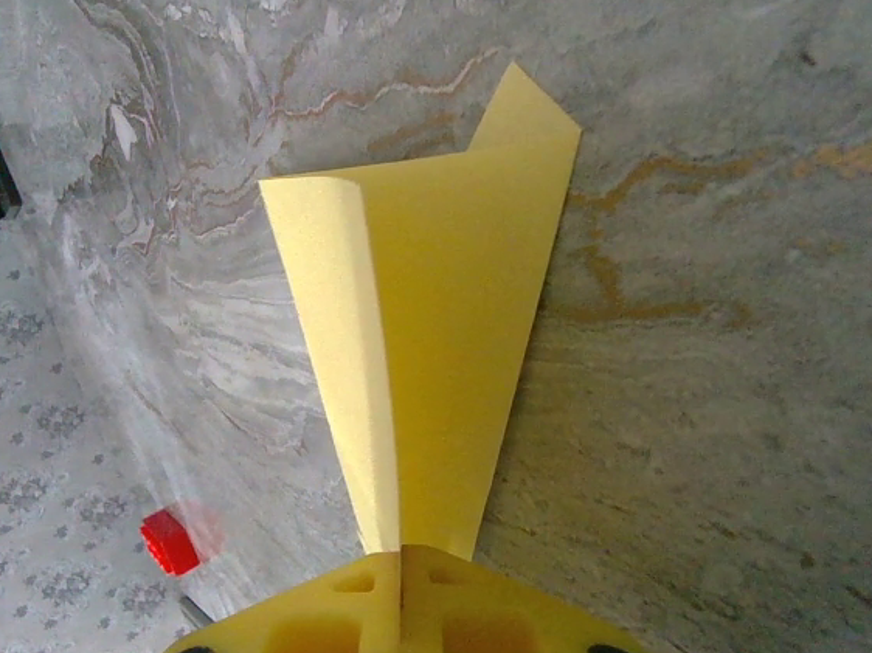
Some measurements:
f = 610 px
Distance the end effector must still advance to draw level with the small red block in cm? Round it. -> 28 cm from the fingertips.
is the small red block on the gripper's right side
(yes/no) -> No.
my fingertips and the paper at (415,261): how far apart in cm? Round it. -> My estimate: 5 cm.
